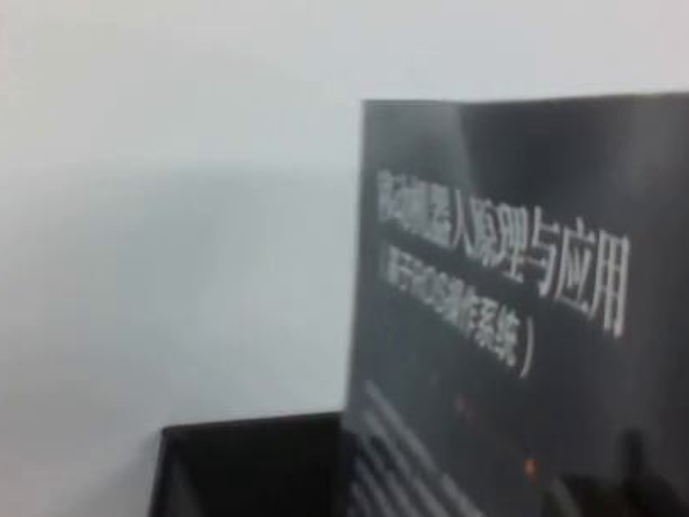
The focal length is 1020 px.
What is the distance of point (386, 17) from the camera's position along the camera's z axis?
0.35 m

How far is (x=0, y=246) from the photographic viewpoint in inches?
12.85

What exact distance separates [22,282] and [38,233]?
18 mm

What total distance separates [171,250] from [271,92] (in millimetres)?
64

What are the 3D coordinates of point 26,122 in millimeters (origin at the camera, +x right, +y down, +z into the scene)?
(-99, -42, 314)

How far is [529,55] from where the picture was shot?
377mm

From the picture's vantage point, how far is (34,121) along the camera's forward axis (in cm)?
31.5

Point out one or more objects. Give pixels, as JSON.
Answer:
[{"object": "book", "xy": [549, 290]}]

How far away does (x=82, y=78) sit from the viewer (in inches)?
12.45

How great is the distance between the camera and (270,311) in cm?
37.8

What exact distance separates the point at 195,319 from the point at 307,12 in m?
0.12

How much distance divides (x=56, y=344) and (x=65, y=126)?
0.257 feet

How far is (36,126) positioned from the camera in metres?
0.32

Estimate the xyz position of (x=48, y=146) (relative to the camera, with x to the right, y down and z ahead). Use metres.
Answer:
(-0.094, -0.036, 0.320)

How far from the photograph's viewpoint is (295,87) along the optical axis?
0.35m
